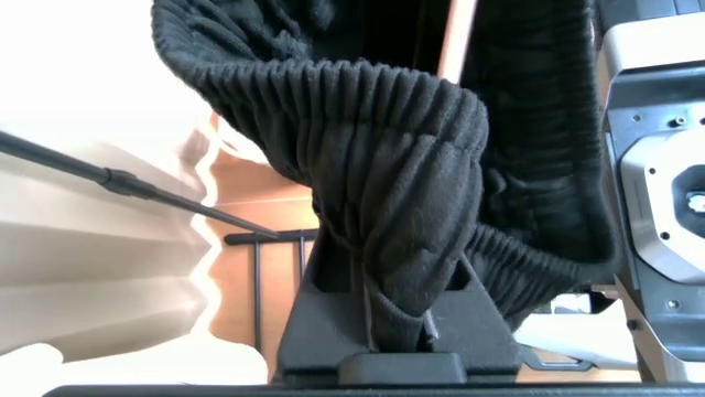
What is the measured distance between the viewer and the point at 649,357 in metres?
0.328

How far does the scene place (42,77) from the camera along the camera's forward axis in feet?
2.337

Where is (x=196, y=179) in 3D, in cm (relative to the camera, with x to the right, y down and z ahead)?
(-54.6, -6.3, 129.8)

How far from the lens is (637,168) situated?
0.352m

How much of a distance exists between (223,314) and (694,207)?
1.312 m

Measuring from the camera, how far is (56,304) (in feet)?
2.353

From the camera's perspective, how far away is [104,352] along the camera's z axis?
80.6 cm

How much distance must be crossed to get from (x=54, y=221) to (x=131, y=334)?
356mm

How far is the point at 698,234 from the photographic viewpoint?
325 mm

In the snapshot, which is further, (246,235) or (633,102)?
(246,235)

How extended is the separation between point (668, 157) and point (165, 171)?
1160mm

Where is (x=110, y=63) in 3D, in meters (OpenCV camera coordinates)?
(-0.597, -0.334, 0.901)

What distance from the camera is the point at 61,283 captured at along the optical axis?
0.735 m

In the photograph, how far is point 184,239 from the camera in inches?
46.35

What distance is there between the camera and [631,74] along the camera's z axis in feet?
1.181

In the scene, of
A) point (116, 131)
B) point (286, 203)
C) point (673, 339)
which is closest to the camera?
point (673, 339)

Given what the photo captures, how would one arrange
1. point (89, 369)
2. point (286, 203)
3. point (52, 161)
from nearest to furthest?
point (52, 161) → point (89, 369) → point (286, 203)

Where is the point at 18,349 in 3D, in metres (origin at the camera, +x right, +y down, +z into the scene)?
(-0.578, 0.269, 0.628)

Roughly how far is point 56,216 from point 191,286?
571mm

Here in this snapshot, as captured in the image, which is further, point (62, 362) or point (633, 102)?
point (62, 362)

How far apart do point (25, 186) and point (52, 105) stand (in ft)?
0.593

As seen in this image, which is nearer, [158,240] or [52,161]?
[52,161]

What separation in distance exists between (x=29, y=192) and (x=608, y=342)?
1.295m
